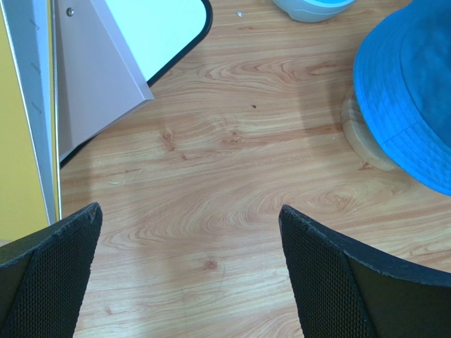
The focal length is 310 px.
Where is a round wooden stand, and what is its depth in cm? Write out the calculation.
Pixel: (363, 143)
Edge pixels: (343, 101), (381, 169)
Span in the image = √((381 - 343)² + (169 - 101)²) = 78 px
True span ≈ 11.2 cm
Depth = focal length × true span / span in the image = 310 × 11.2 / 78 = 44.5 cm
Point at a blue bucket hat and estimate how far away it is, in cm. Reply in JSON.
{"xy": [422, 55], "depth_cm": 29.1}
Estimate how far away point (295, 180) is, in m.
0.418
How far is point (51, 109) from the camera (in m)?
0.281
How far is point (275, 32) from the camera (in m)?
0.467
